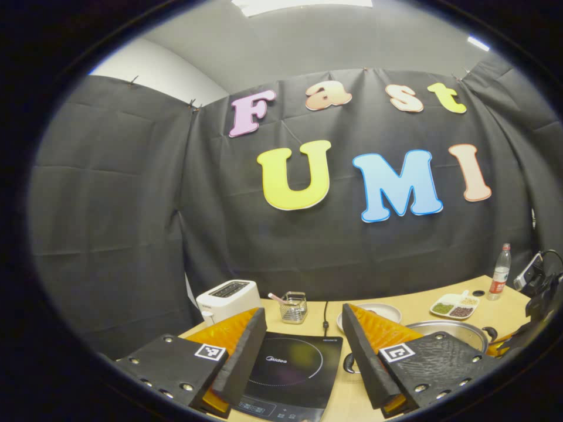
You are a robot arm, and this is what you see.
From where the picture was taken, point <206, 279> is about 92.4 centimetres away.
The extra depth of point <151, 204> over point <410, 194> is 16.8 centimetres.
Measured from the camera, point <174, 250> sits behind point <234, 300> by 35.8 centimetres.
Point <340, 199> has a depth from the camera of 74.6 centimetres.
